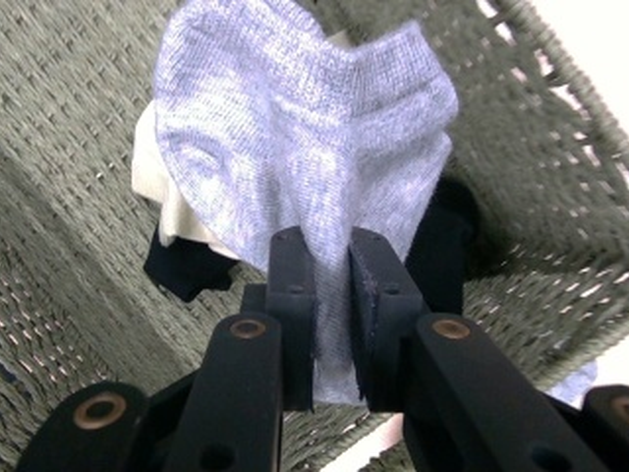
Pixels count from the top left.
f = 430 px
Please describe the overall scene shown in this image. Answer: The image looks down into a grey-green woven basket containing several soft fabric items, including pale grey, cream and black pieces. A black two-jawed gripper extends from the bottom edge of the frame. Bright, pale areas are visible beyond the rim of the basket.
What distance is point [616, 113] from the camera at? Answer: Close to 26.8 centimetres.
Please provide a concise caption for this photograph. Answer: A robotic gripper is working with clothing inside a woven basket.
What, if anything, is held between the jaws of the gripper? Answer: The gripper is holding a light grey knitted sock between its jaws.
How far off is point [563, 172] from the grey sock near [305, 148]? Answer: Around 13.5 centimetres, point to point.
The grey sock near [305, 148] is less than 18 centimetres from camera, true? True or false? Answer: True.
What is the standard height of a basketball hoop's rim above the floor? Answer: Ten feet, or about 3.05 metres.
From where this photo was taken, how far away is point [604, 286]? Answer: Roughly 17.2 centimetres.
